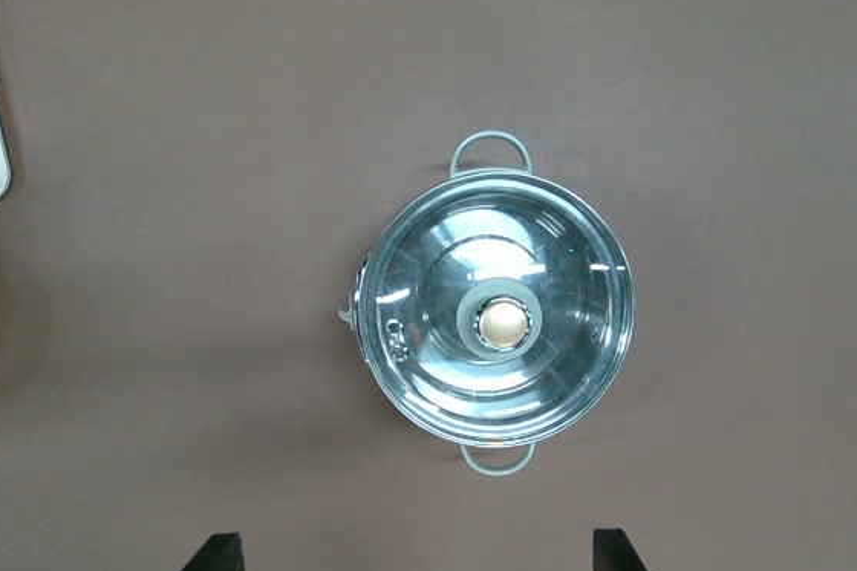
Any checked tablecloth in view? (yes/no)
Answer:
no
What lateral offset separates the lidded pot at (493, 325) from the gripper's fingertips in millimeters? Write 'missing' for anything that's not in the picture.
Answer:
41 mm to the right
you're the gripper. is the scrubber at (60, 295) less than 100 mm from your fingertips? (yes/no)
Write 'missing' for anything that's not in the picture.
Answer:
missing
